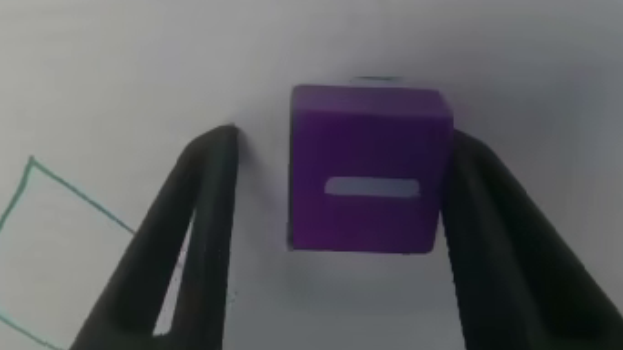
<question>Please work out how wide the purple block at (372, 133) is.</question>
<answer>about 0.033 m</answer>
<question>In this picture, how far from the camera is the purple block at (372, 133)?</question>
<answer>about 0.123 m</answer>
